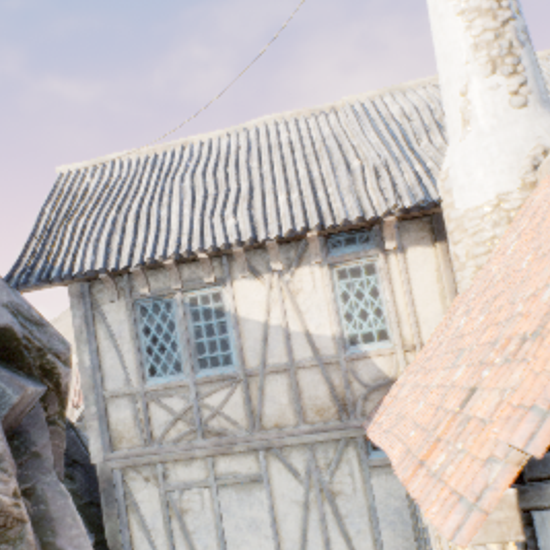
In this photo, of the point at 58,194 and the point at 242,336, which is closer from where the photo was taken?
the point at 242,336

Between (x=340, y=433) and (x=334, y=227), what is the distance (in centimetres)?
291

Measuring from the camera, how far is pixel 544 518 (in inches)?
128

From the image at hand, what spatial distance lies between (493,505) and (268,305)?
701 cm

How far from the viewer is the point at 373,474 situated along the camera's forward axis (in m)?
9.45

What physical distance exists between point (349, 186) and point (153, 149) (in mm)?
4952

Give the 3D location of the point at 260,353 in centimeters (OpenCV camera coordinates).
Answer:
(-27, 119, 981)

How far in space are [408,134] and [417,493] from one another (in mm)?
8321

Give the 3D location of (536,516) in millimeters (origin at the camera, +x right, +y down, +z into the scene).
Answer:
(1249, 1194, 3394)

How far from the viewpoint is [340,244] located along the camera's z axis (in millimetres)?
9984

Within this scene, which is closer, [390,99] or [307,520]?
[307,520]

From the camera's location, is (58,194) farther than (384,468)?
Yes

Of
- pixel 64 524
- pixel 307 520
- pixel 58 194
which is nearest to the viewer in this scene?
pixel 64 524

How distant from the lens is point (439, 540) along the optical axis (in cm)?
672

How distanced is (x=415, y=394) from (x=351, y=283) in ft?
10.9

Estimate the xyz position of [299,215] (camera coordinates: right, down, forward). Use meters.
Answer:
(0.28, -0.83, 9.73)

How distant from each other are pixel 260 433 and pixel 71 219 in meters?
5.06

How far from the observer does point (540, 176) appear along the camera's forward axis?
840cm

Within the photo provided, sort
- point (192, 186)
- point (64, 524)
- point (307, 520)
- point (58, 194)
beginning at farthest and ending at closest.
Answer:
point (58, 194)
point (192, 186)
point (307, 520)
point (64, 524)

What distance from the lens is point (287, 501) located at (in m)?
9.46

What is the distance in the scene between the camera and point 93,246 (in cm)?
1016

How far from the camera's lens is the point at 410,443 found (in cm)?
509

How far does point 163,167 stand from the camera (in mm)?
12608
